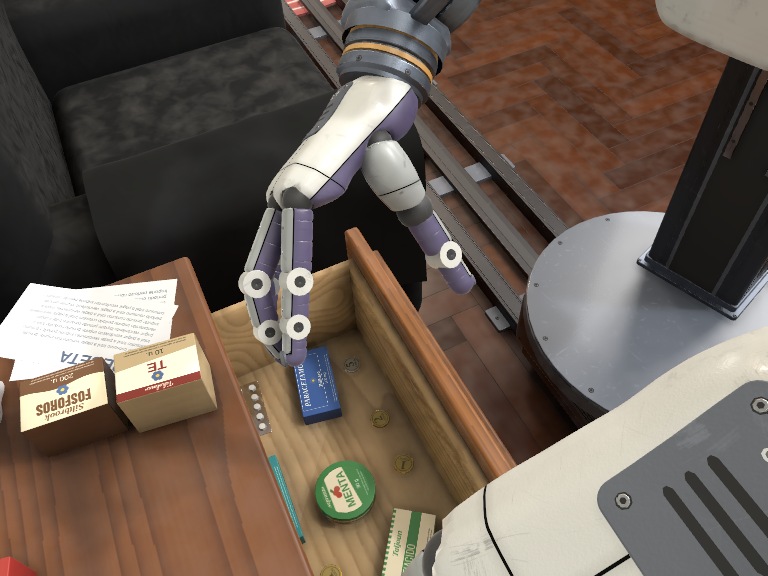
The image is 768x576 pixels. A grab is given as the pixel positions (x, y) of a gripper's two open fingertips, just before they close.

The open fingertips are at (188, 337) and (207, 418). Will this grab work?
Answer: Yes

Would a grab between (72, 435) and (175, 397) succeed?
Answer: No

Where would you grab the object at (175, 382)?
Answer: [[117, 410], [219, 378]]

